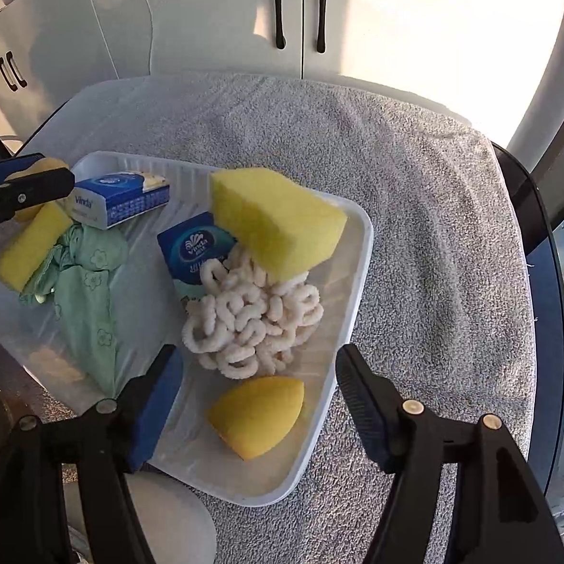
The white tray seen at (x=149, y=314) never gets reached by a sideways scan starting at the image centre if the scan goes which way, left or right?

Right

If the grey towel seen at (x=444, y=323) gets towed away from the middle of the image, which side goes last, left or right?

Left

